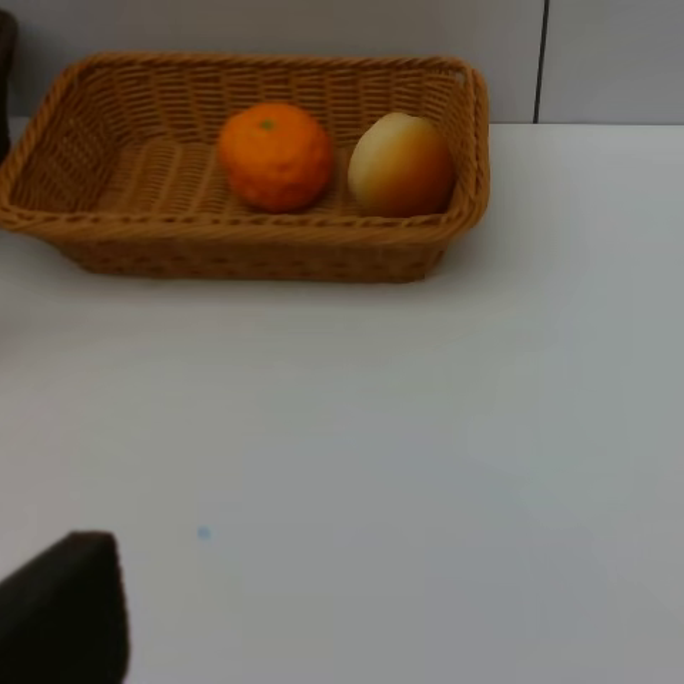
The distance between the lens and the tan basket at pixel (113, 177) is 62.7 centimetres.
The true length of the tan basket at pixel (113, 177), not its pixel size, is 29.9 centimetres.
